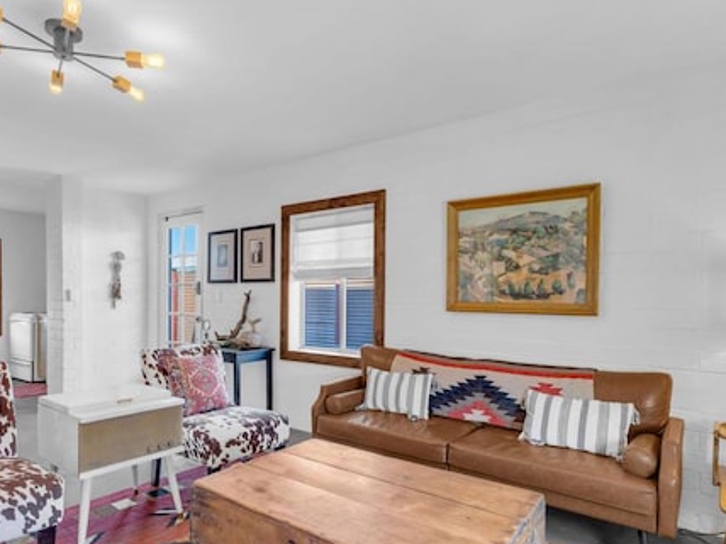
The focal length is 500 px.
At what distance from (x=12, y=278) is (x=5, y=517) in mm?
6245

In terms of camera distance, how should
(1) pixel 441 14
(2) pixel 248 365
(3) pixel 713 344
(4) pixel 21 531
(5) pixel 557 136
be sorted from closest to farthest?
(4) pixel 21 531, (1) pixel 441 14, (3) pixel 713 344, (5) pixel 557 136, (2) pixel 248 365

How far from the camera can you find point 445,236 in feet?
12.0

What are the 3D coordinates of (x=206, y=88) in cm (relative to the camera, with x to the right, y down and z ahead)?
(-95, -108, 297)

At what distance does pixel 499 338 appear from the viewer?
3.40 m

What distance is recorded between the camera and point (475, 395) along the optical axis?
313cm

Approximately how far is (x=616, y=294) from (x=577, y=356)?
1.43ft

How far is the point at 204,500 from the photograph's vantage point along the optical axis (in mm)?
1712

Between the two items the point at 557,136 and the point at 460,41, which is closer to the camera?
the point at 460,41

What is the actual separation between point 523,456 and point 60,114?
3572 mm

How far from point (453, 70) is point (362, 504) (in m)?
2.28

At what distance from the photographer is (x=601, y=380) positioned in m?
2.85

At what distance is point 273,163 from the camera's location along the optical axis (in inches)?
182

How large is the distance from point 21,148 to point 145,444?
304cm

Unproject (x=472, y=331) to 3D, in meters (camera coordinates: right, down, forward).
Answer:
(0.74, 0.42, 3.51)

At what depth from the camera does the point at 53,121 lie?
11.2 feet

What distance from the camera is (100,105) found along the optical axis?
319 centimetres

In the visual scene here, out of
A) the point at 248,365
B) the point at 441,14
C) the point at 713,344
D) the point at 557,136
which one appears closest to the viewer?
the point at 441,14

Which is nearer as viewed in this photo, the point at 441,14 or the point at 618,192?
the point at 441,14

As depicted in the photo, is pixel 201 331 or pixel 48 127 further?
pixel 201 331

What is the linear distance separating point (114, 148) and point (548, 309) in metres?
3.58

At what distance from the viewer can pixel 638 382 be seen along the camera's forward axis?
275 centimetres

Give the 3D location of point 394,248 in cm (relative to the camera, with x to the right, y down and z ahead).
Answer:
(23, -17, 389)
